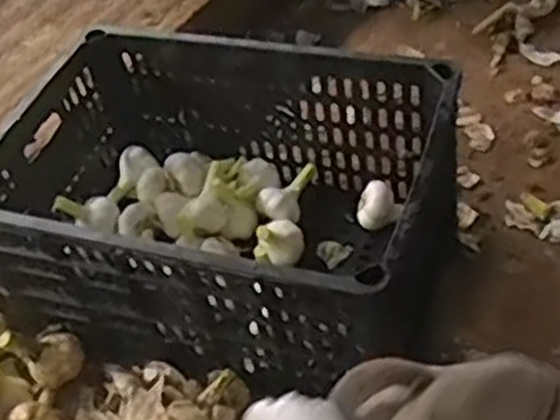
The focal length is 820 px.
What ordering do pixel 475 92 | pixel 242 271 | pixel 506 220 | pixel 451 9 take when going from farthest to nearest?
pixel 451 9
pixel 475 92
pixel 506 220
pixel 242 271

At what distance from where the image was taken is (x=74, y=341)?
89.7 cm

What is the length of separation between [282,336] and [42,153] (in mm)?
353

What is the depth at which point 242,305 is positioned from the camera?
2.446ft

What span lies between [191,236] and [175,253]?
233 millimetres

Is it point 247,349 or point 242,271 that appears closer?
point 242,271

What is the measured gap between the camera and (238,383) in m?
0.83

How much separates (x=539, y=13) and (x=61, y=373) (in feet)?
2.83

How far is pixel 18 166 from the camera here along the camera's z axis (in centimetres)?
87.8

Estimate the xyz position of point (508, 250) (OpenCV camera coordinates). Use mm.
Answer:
(265, 47, 948)

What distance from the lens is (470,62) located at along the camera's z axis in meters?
1.19

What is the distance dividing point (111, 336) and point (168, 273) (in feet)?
0.58

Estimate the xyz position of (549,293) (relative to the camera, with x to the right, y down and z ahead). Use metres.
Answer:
(0.298, 0.093, 0.902)

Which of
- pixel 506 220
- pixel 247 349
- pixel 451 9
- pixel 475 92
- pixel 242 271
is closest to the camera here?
pixel 242 271

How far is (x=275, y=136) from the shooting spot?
975 mm

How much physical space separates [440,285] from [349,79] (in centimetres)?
25.1

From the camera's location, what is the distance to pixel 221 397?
2.646ft

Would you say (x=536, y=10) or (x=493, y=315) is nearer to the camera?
(x=493, y=315)

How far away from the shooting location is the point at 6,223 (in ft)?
2.52

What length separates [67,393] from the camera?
89.3 centimetres

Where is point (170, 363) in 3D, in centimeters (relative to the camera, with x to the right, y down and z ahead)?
(-11.5, 16.1, 86.0)

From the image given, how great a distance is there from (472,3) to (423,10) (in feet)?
0.25
